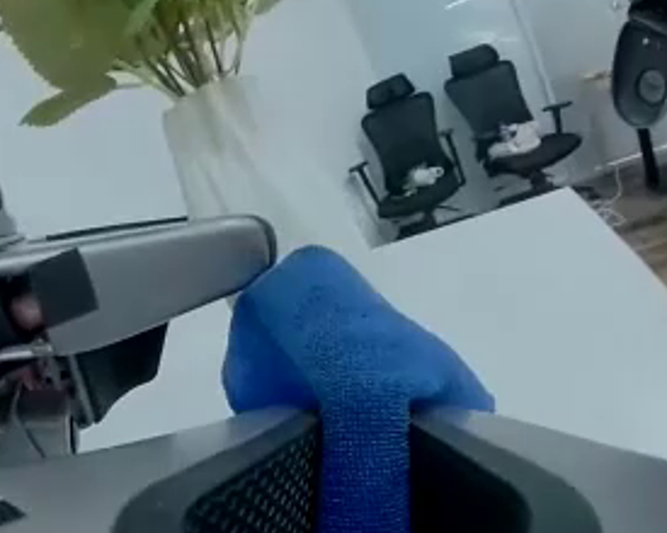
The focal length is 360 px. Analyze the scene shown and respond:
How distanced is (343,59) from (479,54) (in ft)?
3.12

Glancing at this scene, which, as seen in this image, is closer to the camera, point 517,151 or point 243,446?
point 243,446

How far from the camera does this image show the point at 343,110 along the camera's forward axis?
2294 millimetres

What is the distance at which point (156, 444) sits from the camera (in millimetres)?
85

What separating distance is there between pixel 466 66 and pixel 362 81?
0.74 metres

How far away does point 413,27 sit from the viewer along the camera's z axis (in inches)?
83.29

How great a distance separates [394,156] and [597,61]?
1554 millimetres

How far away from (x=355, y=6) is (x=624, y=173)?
7.197 feet

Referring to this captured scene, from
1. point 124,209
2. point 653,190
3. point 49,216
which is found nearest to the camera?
point 49,216

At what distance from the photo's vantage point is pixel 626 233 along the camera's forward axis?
4.724ft

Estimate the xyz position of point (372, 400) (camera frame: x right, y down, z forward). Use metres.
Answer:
(0.008, 0.030, 0.079)

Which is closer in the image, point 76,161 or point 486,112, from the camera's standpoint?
point 76,161

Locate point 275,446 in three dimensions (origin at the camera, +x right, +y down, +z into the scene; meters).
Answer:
(-0.013, 0.041, 0.080)

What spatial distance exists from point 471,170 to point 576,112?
857 millimetres

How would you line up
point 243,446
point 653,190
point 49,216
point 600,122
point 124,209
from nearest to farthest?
point 243,446 → point 49,216 → point 124,209 → point 653,190 → point 600,122

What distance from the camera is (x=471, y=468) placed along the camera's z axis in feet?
0.24

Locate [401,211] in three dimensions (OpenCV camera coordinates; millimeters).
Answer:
(388, -310, 2057)

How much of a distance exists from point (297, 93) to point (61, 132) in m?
1.32

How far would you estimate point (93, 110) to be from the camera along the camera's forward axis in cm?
80.5

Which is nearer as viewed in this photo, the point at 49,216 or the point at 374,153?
the point at 49,216

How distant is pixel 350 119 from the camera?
2.37 m

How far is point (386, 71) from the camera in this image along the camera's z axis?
2.30m

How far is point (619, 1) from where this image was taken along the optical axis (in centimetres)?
156.4
